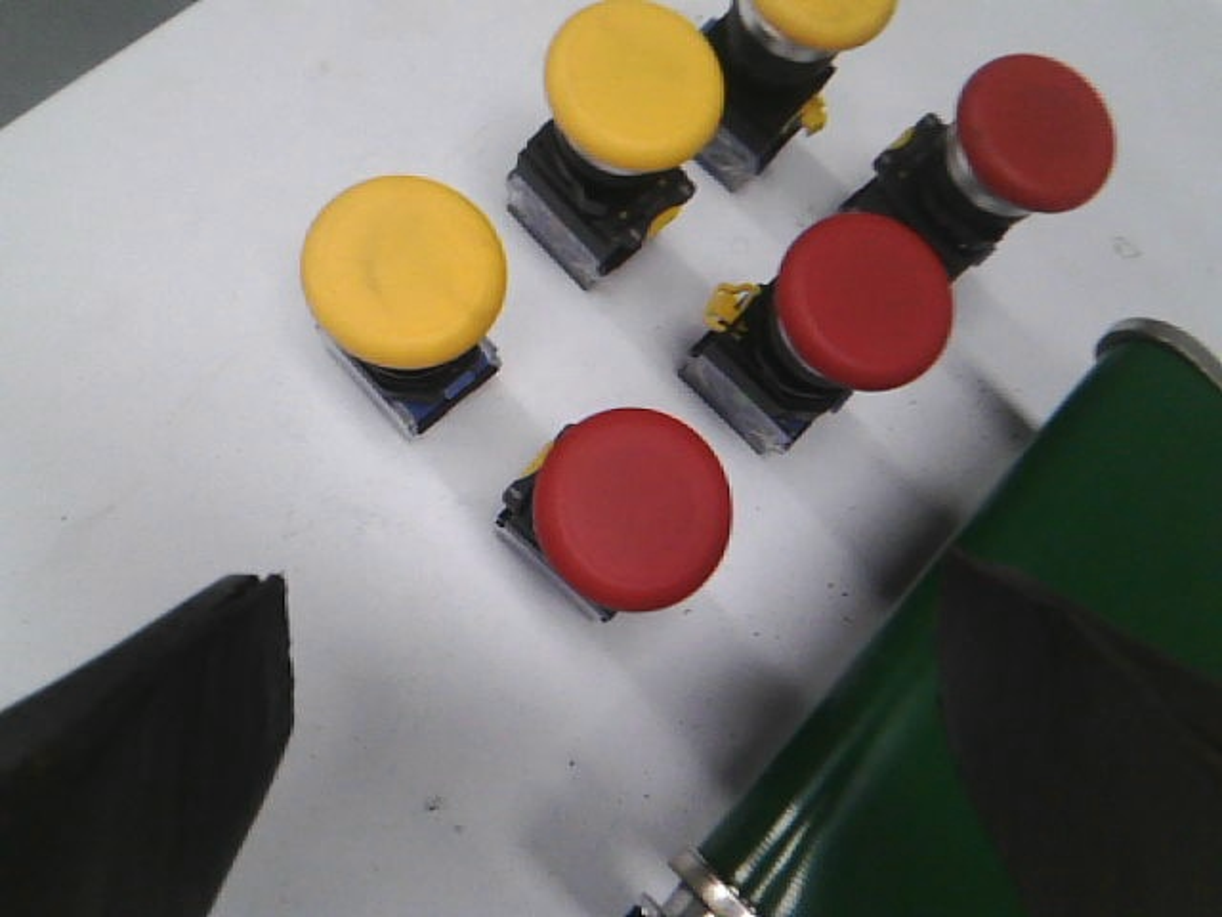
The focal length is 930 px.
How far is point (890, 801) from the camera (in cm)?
17.4
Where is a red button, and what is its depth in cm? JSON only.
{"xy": [631, 488], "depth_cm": 17.5}
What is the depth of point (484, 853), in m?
0.23
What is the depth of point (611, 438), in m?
0.18
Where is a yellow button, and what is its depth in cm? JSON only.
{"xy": [405, 272], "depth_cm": 17.5}
